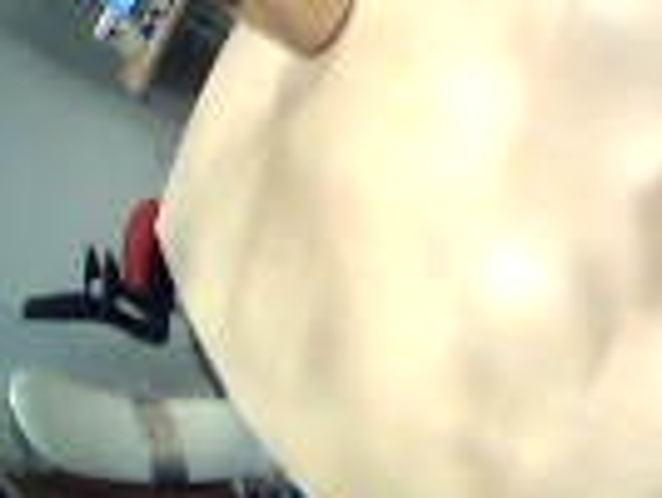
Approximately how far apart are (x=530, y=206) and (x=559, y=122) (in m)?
0.05

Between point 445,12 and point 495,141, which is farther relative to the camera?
point 445,12

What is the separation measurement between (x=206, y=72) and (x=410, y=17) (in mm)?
2213

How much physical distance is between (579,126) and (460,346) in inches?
5.70

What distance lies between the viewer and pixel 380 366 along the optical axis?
271 millimetres

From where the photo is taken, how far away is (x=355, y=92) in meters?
0.32

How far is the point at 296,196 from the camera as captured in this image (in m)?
0.36

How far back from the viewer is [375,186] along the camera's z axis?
28.4 cm

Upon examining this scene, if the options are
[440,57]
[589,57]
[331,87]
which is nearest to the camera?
[589,57]

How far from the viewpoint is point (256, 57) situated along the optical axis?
1.639 ft

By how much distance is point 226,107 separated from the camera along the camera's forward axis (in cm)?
53.9

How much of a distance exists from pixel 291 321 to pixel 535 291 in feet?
0.71

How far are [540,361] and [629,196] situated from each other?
9.9cm

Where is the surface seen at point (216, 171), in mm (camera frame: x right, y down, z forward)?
(-149, -86, 519)

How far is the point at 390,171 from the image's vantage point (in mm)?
274

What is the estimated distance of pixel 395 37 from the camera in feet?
0.95

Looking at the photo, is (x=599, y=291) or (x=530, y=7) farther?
(x=530, y=7)

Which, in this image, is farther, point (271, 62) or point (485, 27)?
point (271, 62)

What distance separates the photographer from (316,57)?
1.248 feet

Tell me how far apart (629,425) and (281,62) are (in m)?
0.47

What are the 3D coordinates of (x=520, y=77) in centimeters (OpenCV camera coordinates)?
(10.9, -10.2, 19.4)

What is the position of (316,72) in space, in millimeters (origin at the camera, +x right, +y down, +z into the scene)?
(-25, -170, 374)

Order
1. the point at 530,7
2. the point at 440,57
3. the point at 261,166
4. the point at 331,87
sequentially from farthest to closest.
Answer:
the point at 261,166 → the point at 331,87 → the point at 440,57 → the point at 530,7
